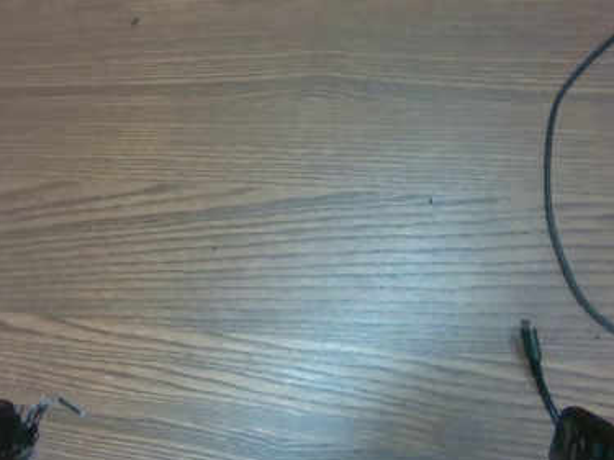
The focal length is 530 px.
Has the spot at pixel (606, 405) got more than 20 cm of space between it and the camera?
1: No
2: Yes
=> 2: Yes
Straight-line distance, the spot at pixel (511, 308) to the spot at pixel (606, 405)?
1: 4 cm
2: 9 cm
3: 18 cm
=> 2: 9 cm
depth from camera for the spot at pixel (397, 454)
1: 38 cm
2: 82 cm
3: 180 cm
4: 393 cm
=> 1: 38 cm
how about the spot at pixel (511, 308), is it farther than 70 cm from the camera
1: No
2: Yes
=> 1: No
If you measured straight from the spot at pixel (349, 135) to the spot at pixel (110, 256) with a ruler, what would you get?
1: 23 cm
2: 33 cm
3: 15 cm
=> 1: 23 cm
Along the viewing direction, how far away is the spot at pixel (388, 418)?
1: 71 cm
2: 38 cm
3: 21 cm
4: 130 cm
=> 2: 38 cm
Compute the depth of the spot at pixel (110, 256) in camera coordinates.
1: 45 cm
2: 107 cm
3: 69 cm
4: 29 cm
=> 1: 45 cm
